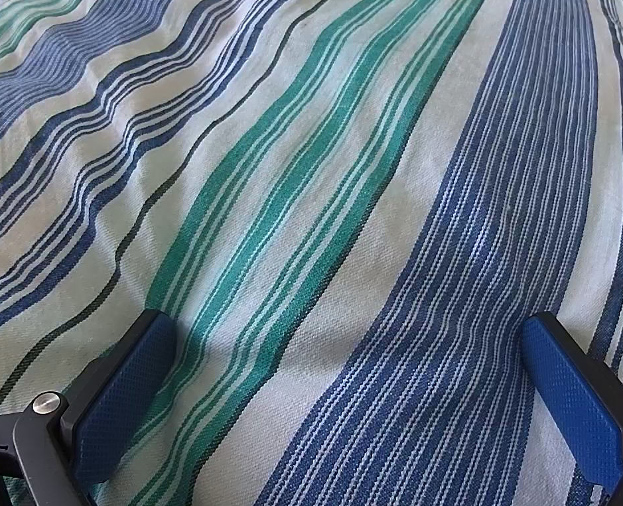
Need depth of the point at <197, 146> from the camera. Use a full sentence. The distance between the lens and the point at <197, 146> is 12.0 centimetres.
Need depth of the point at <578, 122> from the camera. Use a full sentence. The distance between the lens and the point at <578, 122> is 12.3 centimetres.
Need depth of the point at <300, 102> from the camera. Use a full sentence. The distance between the lens and the point at <300, 102> is 12.6 centimetres.
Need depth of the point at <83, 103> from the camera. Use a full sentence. The distance between the lens and the point at <83, 103> is 12.8 centimetres.
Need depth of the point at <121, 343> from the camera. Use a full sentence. The distance between the lens and the point at <121, 343> is 7.9 centimetres.
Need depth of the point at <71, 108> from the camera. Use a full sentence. The distance between the lens and the point at <71, 108> is 12.6 centimetres.
